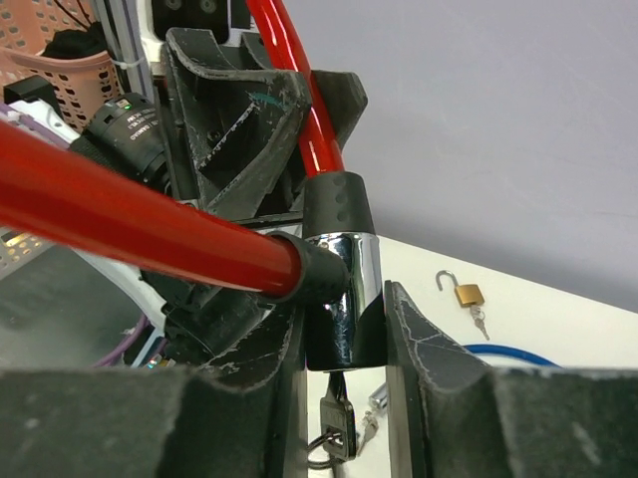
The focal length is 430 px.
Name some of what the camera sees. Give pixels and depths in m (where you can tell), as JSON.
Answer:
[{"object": "ring", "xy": [318, 465]}, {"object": "chrome lock barrel", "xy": [345, 302], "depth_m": 0.122}, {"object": "brass padlock", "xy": [469, 295], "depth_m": 0.618}]

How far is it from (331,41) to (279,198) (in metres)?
0.410

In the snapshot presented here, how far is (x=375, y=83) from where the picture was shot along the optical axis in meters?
0.544

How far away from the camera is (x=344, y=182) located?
0.134 m

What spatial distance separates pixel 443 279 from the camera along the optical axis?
25.35 inches

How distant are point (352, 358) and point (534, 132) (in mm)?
510

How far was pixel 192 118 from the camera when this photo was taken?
0.199 metres

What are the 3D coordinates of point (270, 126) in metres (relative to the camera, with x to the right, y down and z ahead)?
(-0.016, -0.039, 0.152)

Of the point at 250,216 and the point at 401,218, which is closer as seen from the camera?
the point at 250,216

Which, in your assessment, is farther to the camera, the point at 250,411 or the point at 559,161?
the point at 559,161

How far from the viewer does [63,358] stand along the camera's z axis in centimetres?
51.9

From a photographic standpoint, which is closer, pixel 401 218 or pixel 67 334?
pixel 67 334

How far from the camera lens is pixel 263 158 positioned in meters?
0.152

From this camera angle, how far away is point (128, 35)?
1.918 feet

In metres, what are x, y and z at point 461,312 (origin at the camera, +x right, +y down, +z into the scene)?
(0.207, 0.106, 0.609)

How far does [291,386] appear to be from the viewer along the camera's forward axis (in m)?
0.065

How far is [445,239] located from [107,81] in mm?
569

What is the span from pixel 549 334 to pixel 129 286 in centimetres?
55.3
